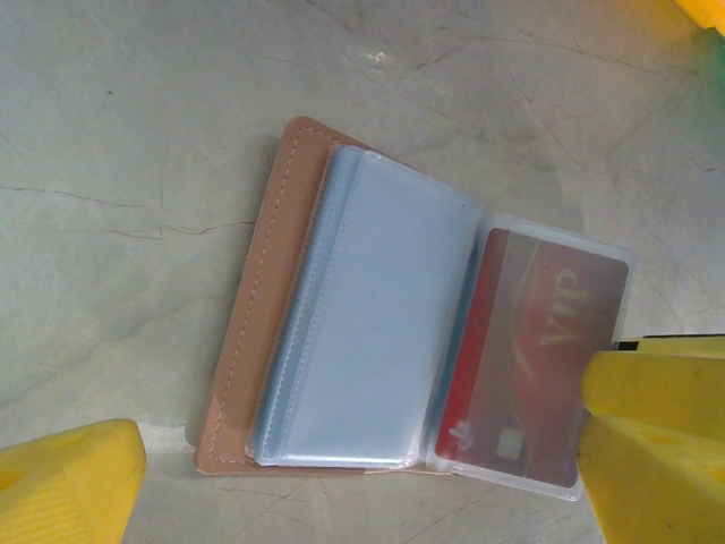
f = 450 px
<question>Along the approach direction, how far must the gripper still advance to reach the card holder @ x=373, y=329?
Options: 5.0cm | 10.5cm</question>
<answer>5.0cm</answer>
<question>Determine if the end effector, advanced 4cm along its pointing direction, would still be short of the red VIP card.
Options: No | Yes</question>
<answer>Yes</answer>
<question>sideways move needed to align with the card holder?</question>
<answer>0.5cm to the right.</answer>
